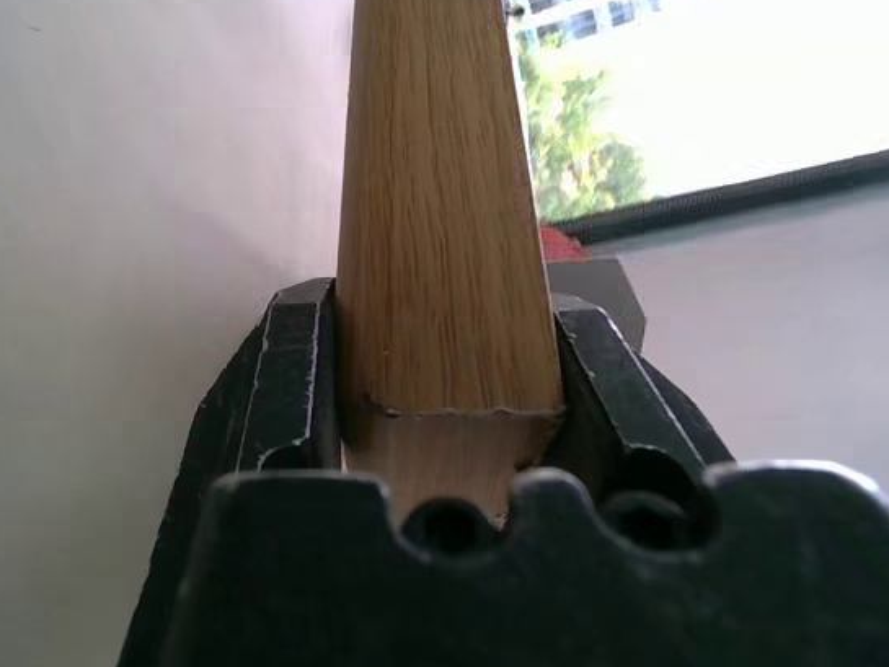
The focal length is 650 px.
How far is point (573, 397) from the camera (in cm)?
7.4
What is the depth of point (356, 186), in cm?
8.8
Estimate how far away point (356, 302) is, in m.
0.082
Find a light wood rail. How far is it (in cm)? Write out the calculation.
Location: (436, 191)
Endpoints: (341, 213), (534, 204)
Size in pixels = √((534 − 341)² + (213 − 204)²) = 193 px
Physical size ≈ 2.6 cm
Depth = focal length × physical size / size in pixels = 650 × 2.6 / 193 = 8.8 cm
